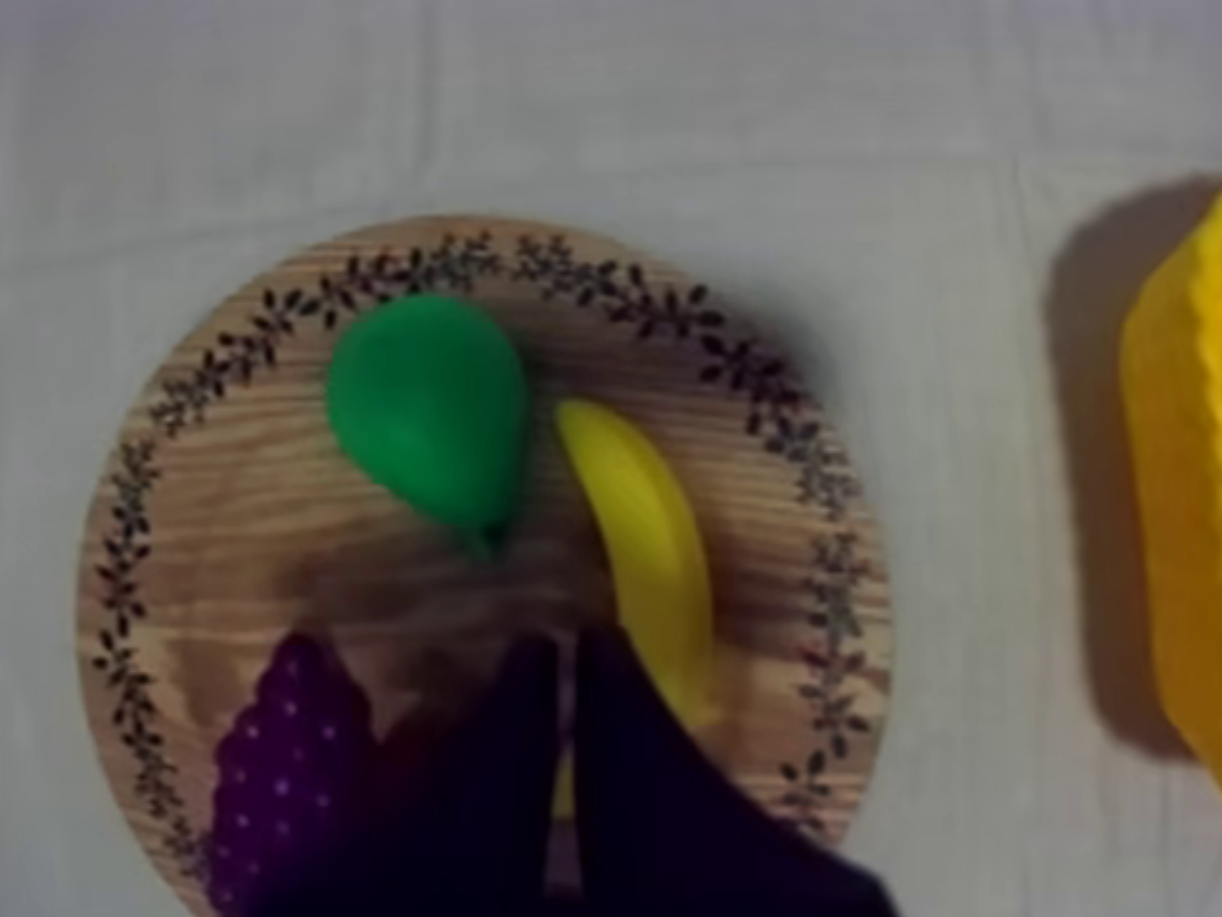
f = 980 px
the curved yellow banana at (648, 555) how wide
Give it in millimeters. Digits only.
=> 29
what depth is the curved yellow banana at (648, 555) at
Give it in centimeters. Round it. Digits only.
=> 30
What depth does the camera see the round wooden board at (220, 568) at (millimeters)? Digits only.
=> 344
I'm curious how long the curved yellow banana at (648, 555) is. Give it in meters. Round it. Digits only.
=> 0.10
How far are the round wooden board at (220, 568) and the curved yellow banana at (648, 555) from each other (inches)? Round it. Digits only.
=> 6
